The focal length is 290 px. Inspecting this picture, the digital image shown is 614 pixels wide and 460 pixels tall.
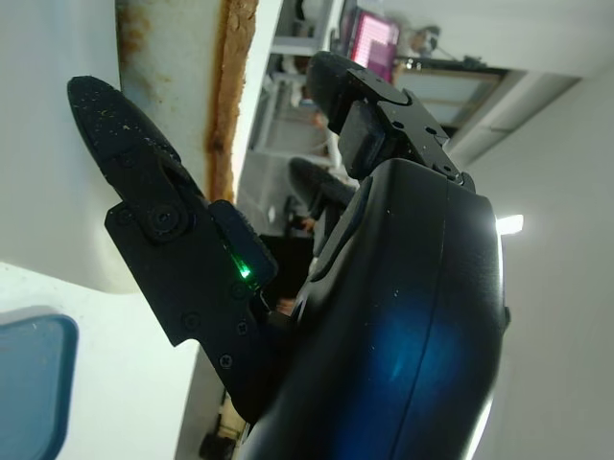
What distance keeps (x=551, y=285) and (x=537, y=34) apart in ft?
6.645

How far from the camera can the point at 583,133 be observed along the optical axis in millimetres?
2389

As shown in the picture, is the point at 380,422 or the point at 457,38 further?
the point at 457,38

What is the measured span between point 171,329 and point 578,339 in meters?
2.933

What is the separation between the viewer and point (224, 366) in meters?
0.067

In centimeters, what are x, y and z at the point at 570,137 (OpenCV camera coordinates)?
(245.6, -78.6, 252.6)

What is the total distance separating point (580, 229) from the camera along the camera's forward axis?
2.213 m

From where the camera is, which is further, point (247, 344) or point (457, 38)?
point (457, 38)

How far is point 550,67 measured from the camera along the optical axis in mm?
2448

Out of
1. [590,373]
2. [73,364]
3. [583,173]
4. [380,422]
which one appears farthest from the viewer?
[583,173]

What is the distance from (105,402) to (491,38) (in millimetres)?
3249

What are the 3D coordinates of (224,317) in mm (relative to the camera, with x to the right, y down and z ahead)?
(-17, 22, 68)

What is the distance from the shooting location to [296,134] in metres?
2.981

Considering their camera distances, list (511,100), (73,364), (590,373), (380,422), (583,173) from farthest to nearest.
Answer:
(511,100)
(583,173)
(590,373)
(73,364)
(380,422)

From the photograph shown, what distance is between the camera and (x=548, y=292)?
92.67 inches

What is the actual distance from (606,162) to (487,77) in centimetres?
147.5

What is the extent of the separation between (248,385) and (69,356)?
0.310 m

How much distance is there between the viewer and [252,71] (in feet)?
1.761

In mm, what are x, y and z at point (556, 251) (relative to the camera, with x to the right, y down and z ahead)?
(2171, 221, 2368)

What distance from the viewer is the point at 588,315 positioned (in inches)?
78.22

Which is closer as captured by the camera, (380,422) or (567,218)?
(380,422)

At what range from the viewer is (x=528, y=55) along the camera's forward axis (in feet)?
7.875

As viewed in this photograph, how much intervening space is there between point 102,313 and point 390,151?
345mm
